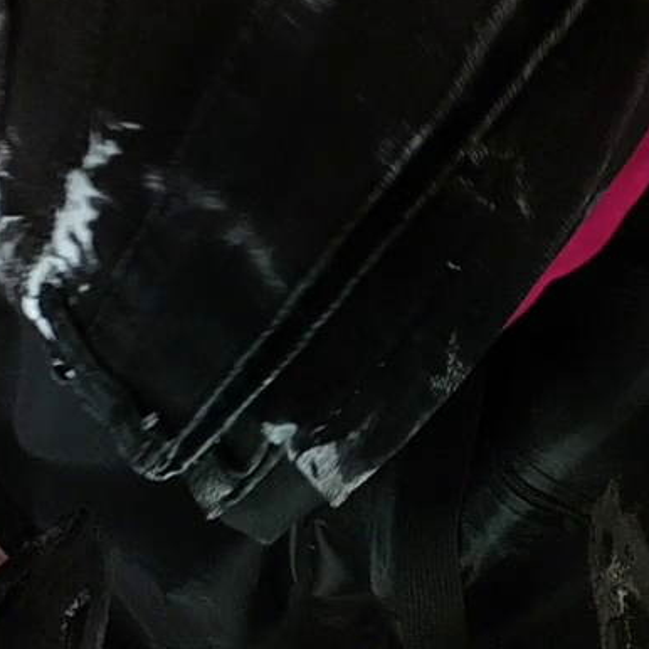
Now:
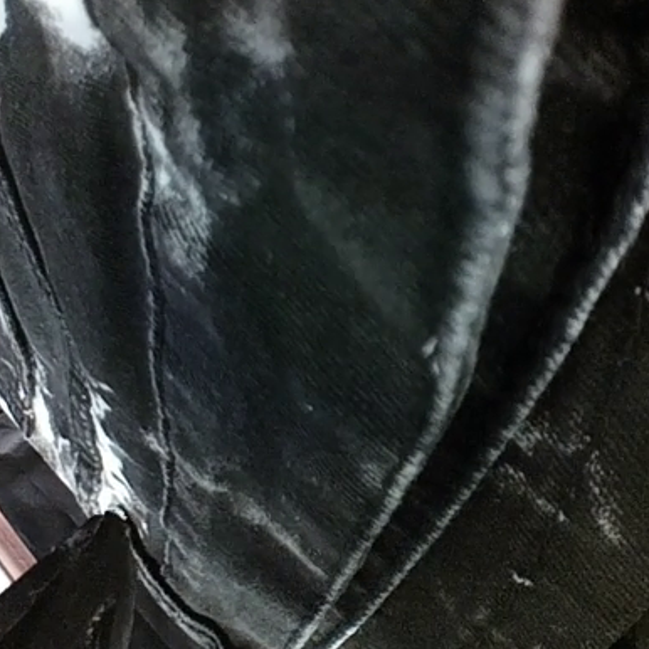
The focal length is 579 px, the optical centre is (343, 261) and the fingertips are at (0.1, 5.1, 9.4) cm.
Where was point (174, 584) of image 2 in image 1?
[99, 343]
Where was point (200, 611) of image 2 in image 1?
[120, 369]
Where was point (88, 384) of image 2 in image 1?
[97, 133]
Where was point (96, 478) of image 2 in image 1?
[42, 246]
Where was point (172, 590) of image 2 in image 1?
[95, 350]
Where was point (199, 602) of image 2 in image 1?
[122, 359]
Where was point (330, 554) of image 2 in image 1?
[306, 254]
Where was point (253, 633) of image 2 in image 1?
[177, 379]
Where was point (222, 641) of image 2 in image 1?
[135, 399]
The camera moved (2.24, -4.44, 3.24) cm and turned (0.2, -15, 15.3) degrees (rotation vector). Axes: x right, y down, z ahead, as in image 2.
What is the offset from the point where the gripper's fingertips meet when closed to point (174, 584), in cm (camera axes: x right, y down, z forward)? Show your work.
Same point in image 1: (99, 343)
Lens distortion: too large to triangulate
Depth by eye ~ 12.5 cm
Right of the camera ~ -4.2 cm
Down from the camera ~ 8.1 cm
Offset = (right, down, depth) - fingertips = (-4.2, 8.1, 12.5) - (0.1, 5.1, 9.4) = (-4.3, 3.0, 3.1) cm
Would closing now pinch that exact spot? no
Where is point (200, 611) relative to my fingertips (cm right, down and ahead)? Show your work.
Same point in image 1: (120, 369)
Lens distortion: too large to triangulate
Depth by eye ~ 12.0 cm
Right of the camera ~ -3.5 cm
Down from the camera ~ 8.5 cm
Offset = (right, down, depth) - fingertips = (-3.5, 8.5, 12.0) - (0.1, 5.1, 9.4) = (-3.6, 3.4, 2.6) cm
Would closing now pinch that exact spot? no
